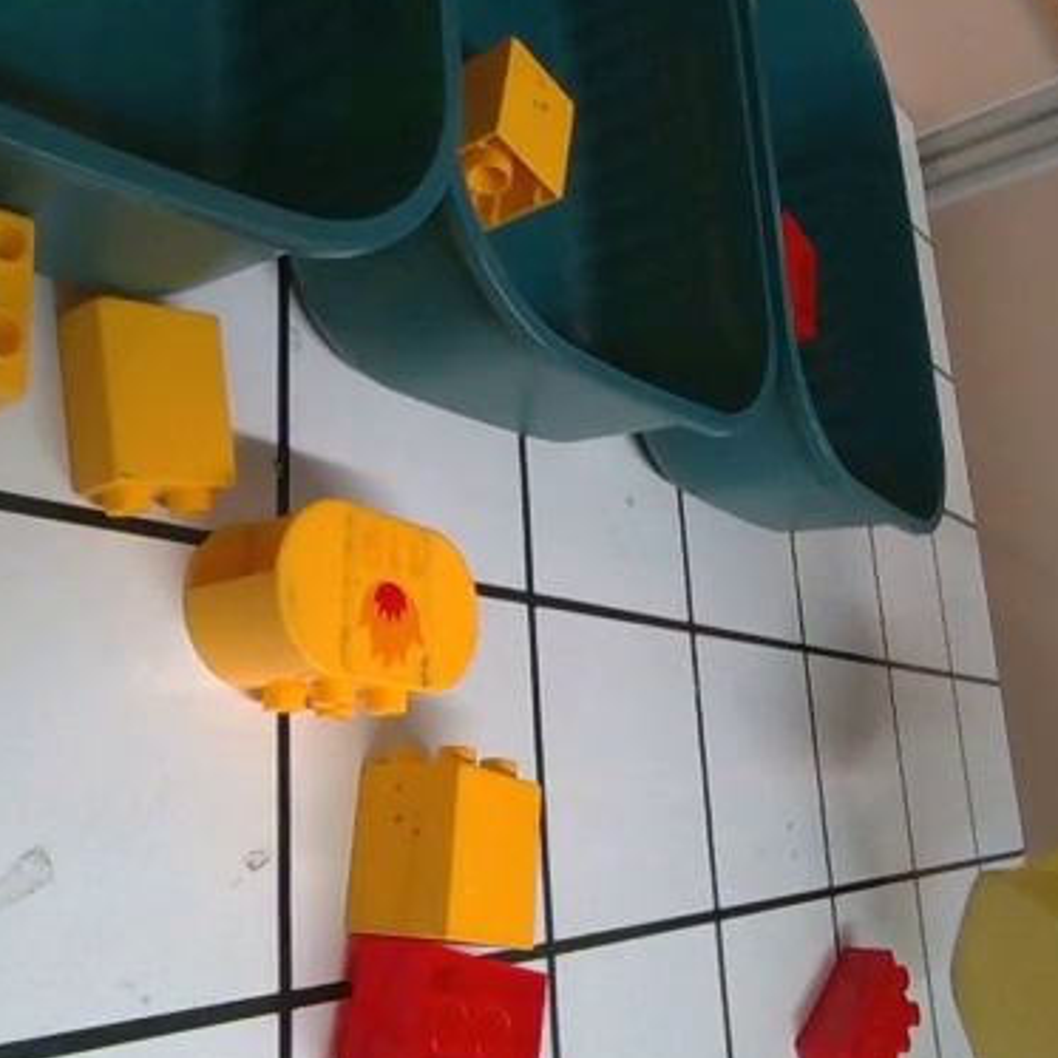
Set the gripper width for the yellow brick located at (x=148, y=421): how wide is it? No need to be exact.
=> roughly 3cm
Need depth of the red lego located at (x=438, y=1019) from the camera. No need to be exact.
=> roughly 25cm
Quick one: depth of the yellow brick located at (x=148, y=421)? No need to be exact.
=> roughly 23cm
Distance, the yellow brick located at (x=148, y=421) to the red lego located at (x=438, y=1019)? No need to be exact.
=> roughly 14cm
